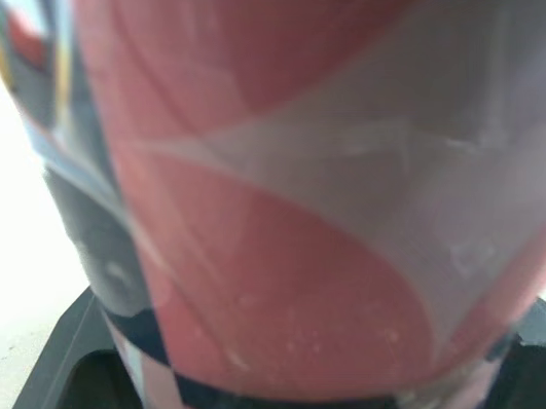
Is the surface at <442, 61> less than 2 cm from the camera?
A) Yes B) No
B)
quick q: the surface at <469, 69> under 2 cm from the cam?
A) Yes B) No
B)
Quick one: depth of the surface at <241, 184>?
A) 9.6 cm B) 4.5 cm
B)
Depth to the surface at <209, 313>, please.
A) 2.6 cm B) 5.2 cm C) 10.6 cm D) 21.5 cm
B)
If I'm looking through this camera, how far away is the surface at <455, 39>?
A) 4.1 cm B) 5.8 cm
A)
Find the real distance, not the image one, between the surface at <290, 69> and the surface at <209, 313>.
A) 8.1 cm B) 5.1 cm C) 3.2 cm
C)
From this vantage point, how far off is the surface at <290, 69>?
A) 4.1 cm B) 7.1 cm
A)
